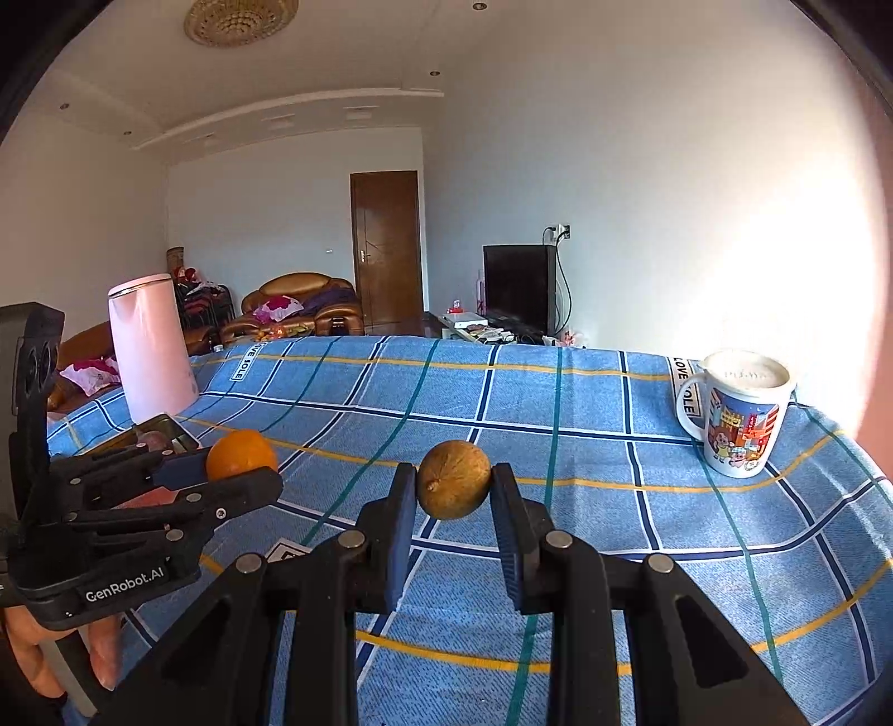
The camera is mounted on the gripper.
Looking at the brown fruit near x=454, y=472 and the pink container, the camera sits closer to the brown fruit.
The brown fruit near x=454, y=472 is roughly 2.4cm across.
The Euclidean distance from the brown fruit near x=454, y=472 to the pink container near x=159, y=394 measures 51.5cm.
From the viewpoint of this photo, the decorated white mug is 20.9cm away.
